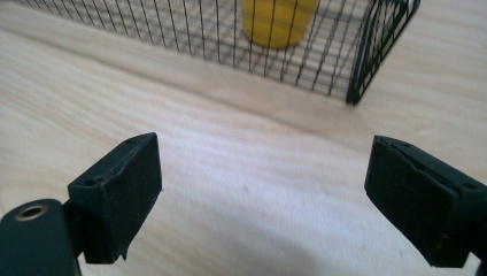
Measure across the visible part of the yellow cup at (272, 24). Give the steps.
True span ≈ 5.6 cm
Edges: (242, 24), (308, 24)
Apparent span = 308 − 242 = 66 px
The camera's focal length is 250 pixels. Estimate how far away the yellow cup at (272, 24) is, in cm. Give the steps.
Distance from the camera = focal length × true span / apparent span = 250 × 5.6 / 66 = 21.2 cm
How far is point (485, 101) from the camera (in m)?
0.195
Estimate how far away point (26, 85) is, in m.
0.190
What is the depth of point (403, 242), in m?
0.132
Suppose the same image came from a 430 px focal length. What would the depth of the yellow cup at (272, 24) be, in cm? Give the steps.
Distance from the camera = focal length × true span / apparent span = 430 × 5.6 / 66 = 36.5 cm
